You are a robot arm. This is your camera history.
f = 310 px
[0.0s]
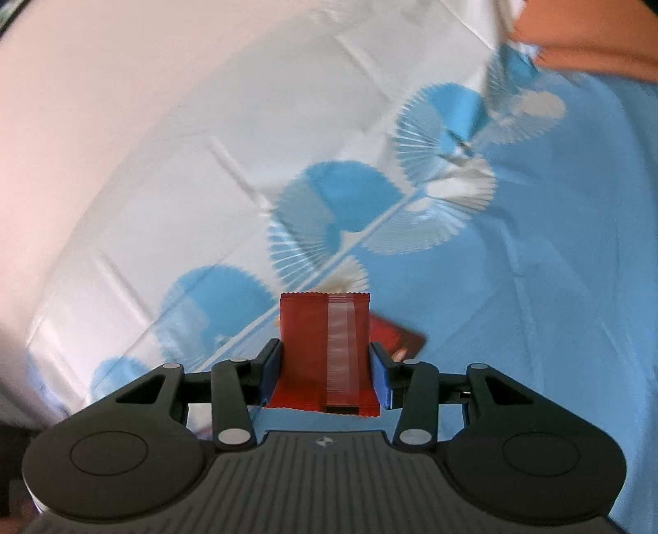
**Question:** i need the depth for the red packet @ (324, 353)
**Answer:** 136 mm from the camera.

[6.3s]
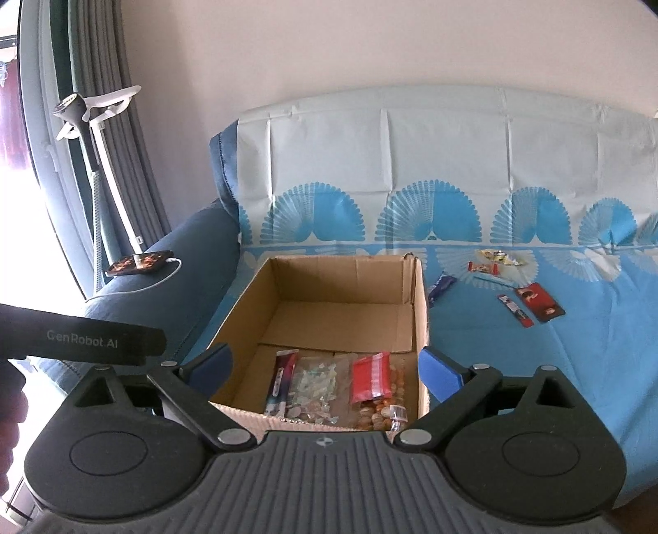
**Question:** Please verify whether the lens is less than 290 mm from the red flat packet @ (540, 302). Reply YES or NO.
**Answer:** NO

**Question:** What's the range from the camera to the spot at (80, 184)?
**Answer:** About 774 mm.

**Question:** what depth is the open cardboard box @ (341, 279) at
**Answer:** Somewhere near 581 mm.

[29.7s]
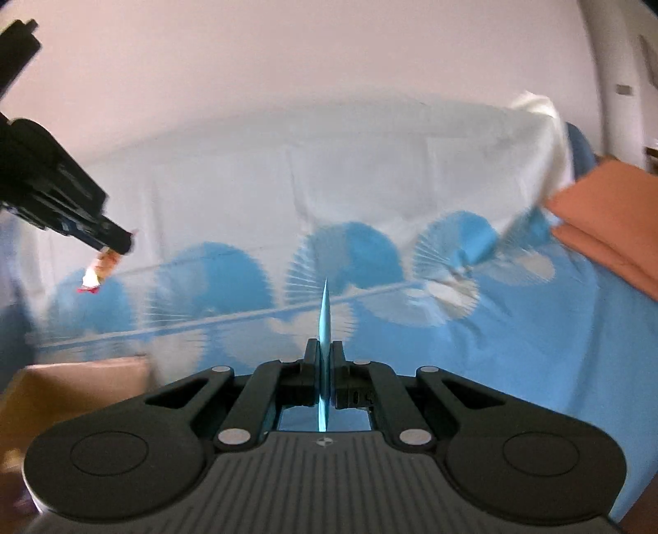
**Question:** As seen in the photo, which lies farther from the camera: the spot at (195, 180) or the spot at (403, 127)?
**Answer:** It would be the spot at (403, 127).

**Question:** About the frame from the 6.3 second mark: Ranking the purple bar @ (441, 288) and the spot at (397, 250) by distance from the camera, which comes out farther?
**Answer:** The spot at (397, 250) is deeper.

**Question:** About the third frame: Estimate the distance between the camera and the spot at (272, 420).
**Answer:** The spot at (272, 420) sits about 69 mm away.

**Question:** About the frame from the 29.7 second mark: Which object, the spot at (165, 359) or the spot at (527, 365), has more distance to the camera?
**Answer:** The spot at (165, 359) is further away.

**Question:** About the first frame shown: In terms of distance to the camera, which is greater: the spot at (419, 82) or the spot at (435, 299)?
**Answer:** The spot at (419, 82) is the farther one.

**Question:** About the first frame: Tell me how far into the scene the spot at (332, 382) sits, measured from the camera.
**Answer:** Roughly 125 mm.

